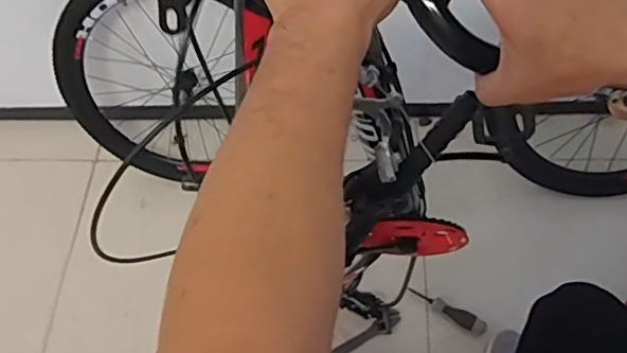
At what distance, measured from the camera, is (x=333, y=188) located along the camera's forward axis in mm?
322

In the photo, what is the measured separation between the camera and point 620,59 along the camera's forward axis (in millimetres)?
352

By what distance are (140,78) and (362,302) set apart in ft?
2.186

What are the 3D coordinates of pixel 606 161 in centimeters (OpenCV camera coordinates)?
(65.5, -3.3, 131.4)

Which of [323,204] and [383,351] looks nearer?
[323,204]

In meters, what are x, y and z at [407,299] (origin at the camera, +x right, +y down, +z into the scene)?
(0.193, 0.253, 1.214)

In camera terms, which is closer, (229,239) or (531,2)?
(229,239)

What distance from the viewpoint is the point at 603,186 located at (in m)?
1.278

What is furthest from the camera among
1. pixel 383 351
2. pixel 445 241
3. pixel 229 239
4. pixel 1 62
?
pixel 1 62

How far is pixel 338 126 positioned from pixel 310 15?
7.5cm

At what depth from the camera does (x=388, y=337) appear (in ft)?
3.891

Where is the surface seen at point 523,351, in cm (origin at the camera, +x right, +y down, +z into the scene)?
(26.3, 21.8, 73.6)

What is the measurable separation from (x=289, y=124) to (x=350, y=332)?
96.3cm

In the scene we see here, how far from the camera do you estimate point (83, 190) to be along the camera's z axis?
1.488 metres

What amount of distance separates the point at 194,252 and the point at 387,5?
20.6 cm

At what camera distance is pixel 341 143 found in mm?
336

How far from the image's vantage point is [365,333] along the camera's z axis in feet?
3.922

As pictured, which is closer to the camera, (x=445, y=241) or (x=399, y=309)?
(x=445, y=241)

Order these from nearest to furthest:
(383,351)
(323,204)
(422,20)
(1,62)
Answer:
(323,204) → (422,20) → (383,351) → (1,62)

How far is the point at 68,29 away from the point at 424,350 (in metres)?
0.944

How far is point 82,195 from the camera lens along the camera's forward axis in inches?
58.36

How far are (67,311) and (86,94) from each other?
0.482 meters

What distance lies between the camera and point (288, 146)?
0.308 meters
